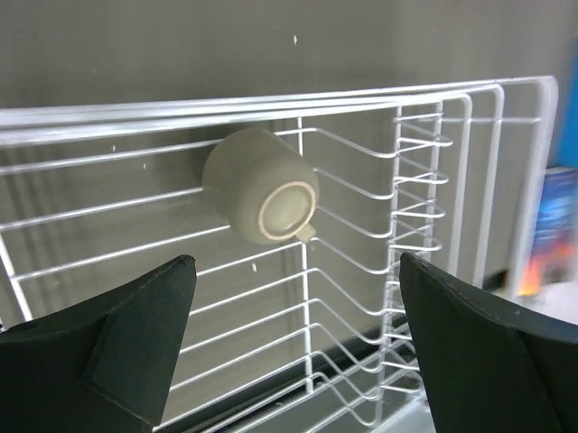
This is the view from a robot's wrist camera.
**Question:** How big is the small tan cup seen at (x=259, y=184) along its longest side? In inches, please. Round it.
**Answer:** 3 in

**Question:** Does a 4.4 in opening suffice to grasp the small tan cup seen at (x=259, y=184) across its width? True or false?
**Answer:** True

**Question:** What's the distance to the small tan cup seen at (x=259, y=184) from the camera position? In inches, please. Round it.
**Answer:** 8 in

